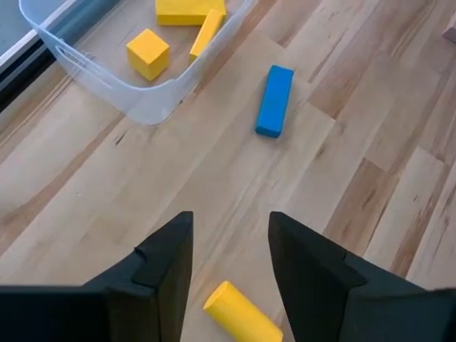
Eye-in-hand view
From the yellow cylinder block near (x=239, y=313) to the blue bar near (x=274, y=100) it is 201mm.
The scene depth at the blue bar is 310mm.
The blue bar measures 28mm across.
